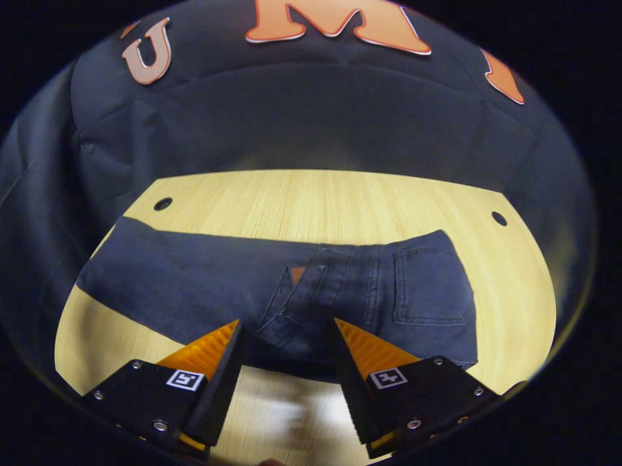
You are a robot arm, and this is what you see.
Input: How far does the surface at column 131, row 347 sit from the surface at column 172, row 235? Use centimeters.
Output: 22.6 centimeters
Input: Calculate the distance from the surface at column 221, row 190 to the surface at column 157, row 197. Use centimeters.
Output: 19.7 centimeters
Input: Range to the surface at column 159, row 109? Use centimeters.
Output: 34.0 centimeters
